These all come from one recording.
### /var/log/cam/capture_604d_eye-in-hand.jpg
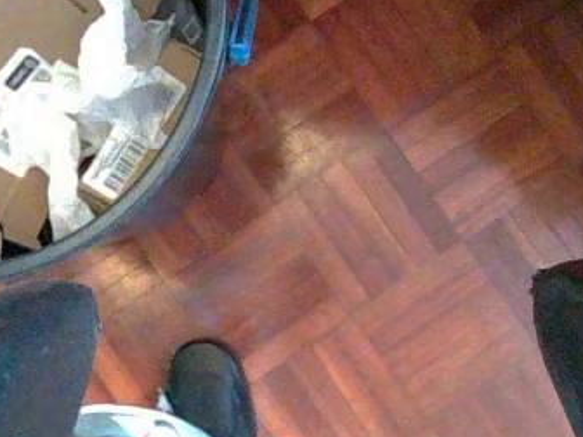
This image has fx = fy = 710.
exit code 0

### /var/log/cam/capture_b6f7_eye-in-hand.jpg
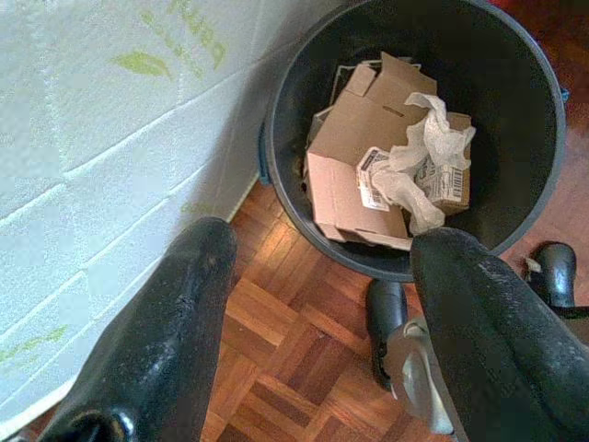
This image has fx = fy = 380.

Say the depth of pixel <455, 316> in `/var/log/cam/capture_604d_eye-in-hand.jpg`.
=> 64.0 cm
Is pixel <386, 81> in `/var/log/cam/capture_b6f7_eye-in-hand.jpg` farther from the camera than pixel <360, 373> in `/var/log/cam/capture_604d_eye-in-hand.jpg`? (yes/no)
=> no
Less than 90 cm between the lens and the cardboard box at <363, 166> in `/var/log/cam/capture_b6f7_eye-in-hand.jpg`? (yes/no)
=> yes
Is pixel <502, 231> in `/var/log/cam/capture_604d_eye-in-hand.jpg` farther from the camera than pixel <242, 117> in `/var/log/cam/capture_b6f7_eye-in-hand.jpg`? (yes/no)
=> yes
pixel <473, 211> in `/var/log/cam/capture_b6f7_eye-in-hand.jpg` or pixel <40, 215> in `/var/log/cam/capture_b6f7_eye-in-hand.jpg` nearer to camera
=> pixel <40, 215> in `/var/log/cam/capture_b6f7_eye-in-hand.jpg`
